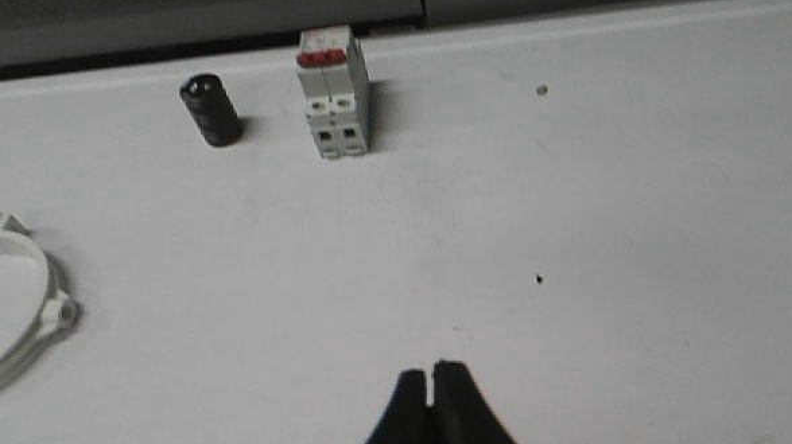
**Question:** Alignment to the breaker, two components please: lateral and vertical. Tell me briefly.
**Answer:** 2.8 inches to the left and 0.1 inches up, roughly.

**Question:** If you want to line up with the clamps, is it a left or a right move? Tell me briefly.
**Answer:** Left, no doubt.

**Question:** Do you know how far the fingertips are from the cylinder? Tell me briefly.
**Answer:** Looks like 16.3 inches.

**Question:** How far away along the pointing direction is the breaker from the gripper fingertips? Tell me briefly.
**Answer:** 14.2 inches.

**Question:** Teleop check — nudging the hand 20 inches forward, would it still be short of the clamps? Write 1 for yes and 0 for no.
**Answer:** 0

